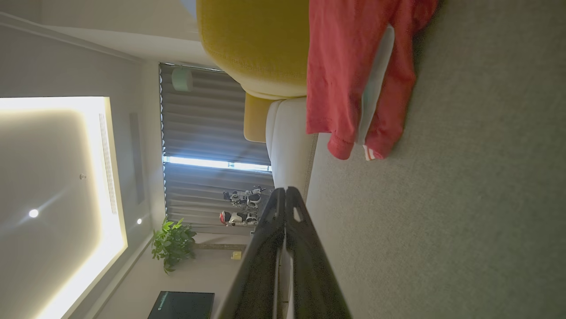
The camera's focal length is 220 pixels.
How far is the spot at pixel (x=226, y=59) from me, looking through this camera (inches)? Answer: From the lens, the spot at pixel (x=226, y=59) is about 20.8 inches away.
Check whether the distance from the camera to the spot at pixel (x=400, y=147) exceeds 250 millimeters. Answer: No
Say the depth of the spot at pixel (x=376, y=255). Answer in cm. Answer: In camera coordinates, the spot at pixel (x=376, y=255) has a depth of 20.0 centimeters.
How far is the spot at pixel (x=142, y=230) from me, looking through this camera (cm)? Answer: Seen from the camera, the spot at pixel (x=142, y=230) lies at a depth of 358.1 centimeters.
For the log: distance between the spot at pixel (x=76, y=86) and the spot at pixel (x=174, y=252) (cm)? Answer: The estimated distance from the spot at pixel (x=174, y=252) to the spot at pixel (x=76, y=86) is 244.4 centimeters.
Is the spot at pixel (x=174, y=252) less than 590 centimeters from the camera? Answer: Yes
